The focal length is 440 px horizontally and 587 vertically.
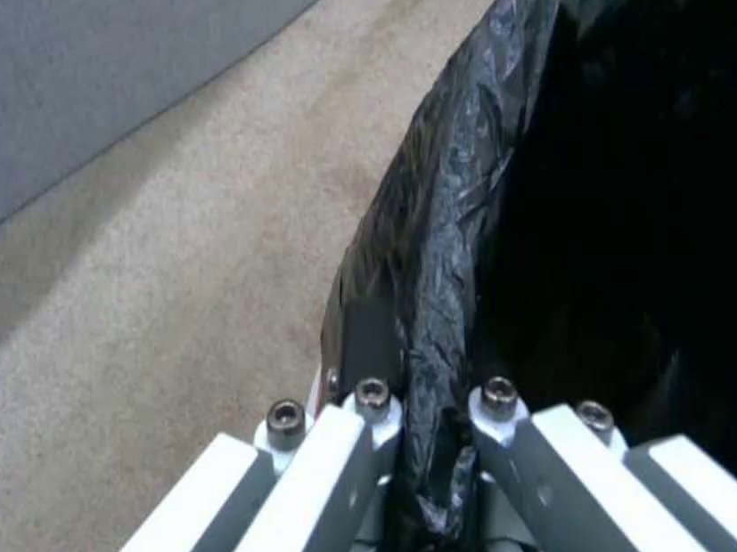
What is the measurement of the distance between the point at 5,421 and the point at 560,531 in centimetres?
47.8

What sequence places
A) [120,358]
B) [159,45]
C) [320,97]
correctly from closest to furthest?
1. [120,358]
2. [159,45]
3. [320,97]

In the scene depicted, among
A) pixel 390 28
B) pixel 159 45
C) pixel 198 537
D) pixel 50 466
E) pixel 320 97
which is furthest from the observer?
pixel 390 28

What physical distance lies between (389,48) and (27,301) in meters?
0.534

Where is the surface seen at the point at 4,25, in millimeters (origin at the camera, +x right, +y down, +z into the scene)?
(-315, -163, 376)

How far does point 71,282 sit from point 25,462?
0.140m

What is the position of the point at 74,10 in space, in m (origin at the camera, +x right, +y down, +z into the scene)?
(-0.282, -0.192, 0.417)

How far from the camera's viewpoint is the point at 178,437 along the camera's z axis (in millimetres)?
398

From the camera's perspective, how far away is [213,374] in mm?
428

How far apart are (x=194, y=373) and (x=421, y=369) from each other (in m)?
0.381

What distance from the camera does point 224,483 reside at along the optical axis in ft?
0.242

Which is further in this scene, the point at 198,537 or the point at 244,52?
the point at 244,52

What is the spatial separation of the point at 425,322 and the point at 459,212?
23mm

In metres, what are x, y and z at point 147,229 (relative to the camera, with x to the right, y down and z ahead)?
(-0.249, -0.039, 0.488)

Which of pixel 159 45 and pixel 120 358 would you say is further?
pixel 159 45

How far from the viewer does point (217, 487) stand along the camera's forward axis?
0.239 ft

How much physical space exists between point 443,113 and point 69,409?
42.5 cm

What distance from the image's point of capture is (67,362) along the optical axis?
413 mm

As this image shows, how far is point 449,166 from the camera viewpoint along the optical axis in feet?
0.355

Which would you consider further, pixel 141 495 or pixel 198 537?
pixel 141 495

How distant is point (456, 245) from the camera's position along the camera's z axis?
0.103 m

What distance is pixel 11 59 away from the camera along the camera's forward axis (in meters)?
0.392

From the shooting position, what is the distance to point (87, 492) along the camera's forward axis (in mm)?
369
